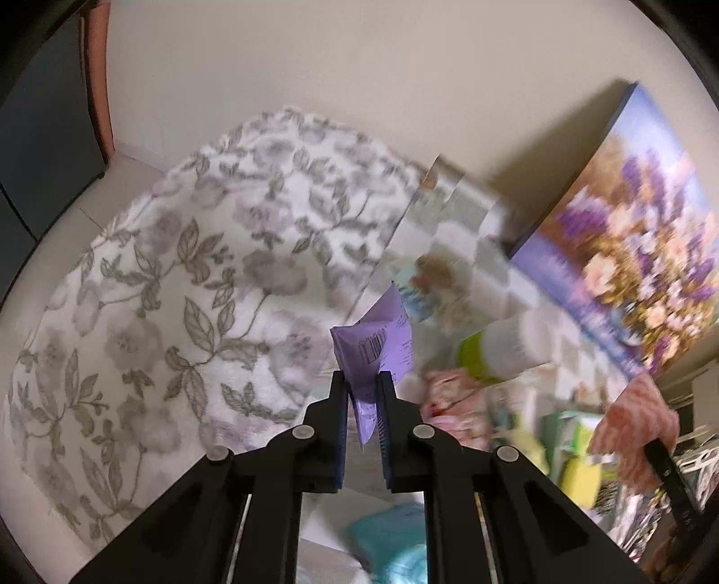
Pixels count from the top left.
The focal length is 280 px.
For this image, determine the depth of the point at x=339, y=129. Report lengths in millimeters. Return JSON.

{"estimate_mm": 404}

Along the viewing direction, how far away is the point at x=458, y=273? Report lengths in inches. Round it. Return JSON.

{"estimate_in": 13}

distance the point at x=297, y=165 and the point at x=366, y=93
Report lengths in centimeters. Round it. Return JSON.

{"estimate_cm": 19}

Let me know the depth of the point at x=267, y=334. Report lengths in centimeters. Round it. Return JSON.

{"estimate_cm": 24}

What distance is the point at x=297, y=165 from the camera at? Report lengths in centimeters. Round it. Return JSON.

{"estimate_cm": 34}

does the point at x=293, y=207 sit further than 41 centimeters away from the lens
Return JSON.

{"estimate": false}

